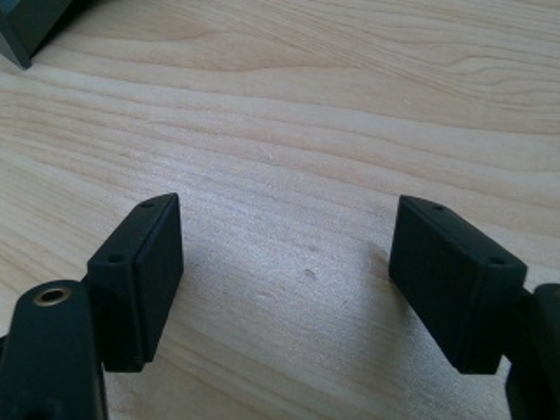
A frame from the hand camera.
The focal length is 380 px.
Query: Which is farther from the spot the photo was taken from, the point at x=62, y=128 or the point at x=354, y=305?
Result: The point at x=62, y=128.
Query: Estimate the camera's range to the point at x=548, y=196. Roughly is fine.
Result: 13 centimeters.
Query: I need to know: is the point at x=413, y=368 nearer the camera than the point at x=559, y=233 is? Write 1 for yes and 0 for no.
Result: 1
Query: What's the range from the camera to the point at x=525, y=168? Roughly is fine.
Result: 13 centimeters.
Query: What's the camera's distance to the point at x=226, y=65? Roughly is fine.
Result: 15 centimeters.
